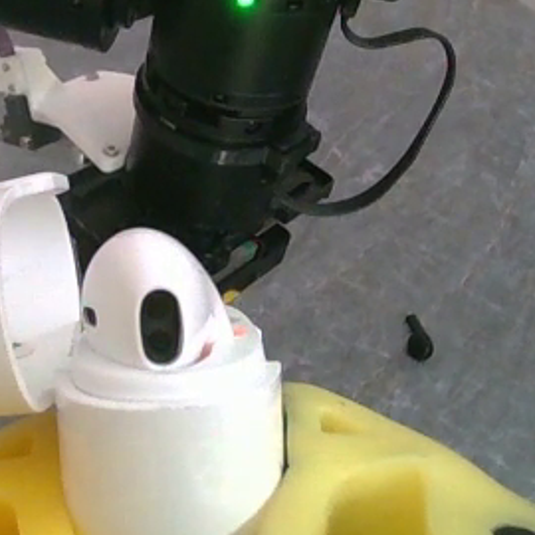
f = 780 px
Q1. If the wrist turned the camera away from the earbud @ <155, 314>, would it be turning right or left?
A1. right

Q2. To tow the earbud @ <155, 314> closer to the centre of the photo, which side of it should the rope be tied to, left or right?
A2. right

